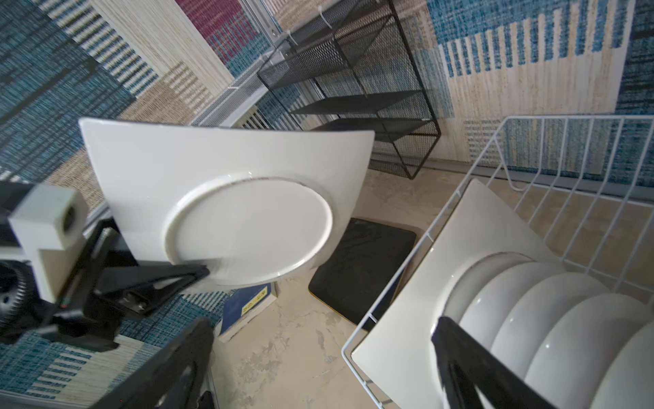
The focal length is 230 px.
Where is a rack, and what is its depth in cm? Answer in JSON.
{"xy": [357, 24], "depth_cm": 41.5}
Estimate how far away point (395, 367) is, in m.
0.20
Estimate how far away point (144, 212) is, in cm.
17.6
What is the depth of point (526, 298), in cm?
19.0
